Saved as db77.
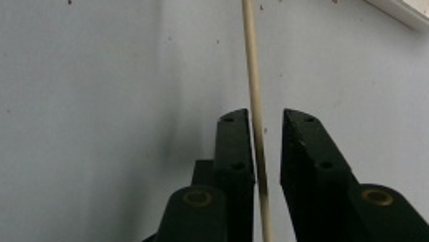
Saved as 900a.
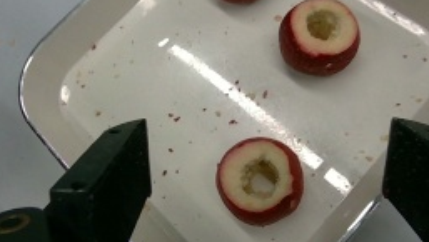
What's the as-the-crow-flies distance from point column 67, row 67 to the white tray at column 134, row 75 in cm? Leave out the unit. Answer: 3.6
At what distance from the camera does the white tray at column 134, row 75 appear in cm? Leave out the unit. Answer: 17.0
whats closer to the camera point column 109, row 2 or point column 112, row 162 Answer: point column 112, row 162
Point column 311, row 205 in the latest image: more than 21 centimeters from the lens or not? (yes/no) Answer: No.
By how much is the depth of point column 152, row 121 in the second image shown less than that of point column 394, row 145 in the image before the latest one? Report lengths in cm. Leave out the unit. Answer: 2.6
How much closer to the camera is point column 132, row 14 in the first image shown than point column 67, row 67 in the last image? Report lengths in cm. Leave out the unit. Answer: 7.6
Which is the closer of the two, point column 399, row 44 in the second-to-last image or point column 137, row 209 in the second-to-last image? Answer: point column 137, row 209 in the second-to-last image
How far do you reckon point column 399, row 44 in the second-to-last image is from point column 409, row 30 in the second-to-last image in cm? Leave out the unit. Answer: 1.5
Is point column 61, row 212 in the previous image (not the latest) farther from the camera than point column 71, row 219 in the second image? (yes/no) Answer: Yes.
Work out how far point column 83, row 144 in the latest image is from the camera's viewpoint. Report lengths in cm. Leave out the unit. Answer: 16.4
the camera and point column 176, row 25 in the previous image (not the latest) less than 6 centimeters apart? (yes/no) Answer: No.
